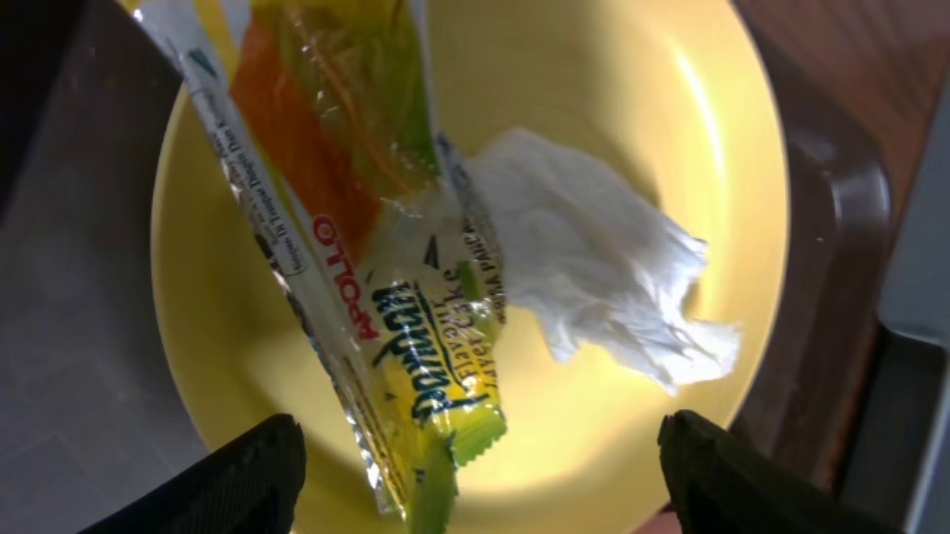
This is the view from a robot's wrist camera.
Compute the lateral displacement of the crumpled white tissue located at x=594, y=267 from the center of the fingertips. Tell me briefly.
About 3.1cm to the right, I think.
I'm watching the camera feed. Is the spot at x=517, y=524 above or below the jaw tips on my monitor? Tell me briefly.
The spot at x=517, y=524 appears below the jaw tips in the image.
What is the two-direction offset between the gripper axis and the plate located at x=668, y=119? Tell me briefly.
Move 6.1cm to the right and 4.8cm up to align with the plate located at x=668, y=119.
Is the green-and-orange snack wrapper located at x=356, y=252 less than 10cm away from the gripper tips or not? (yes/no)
Yes.
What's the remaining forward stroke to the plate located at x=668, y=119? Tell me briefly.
8.7cm more.
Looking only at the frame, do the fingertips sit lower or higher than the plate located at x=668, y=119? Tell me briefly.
The fingertips are lower in the frame.
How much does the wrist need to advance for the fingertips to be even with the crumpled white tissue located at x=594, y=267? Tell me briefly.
The crumpled white tissue located at x=594, y=267: 4.5cm.
